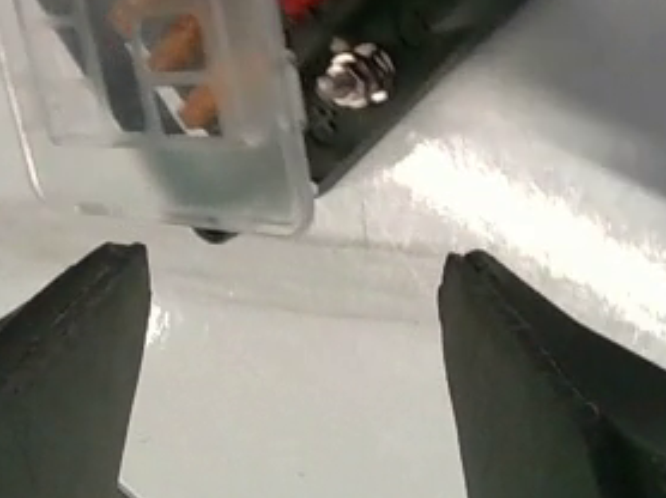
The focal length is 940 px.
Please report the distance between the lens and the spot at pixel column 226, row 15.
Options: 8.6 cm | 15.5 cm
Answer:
15.5 cm
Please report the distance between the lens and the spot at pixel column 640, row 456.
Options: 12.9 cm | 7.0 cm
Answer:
7.0 cm
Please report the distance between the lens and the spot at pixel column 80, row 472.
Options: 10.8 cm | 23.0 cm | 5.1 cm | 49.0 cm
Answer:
10.8 cm
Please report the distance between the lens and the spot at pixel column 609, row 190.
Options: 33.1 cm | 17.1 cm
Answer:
17.1 cm
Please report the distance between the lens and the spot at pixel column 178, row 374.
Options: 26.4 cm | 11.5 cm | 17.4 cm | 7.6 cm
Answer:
26.4 cm
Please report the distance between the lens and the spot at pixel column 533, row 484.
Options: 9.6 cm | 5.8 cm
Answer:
9.6 cm
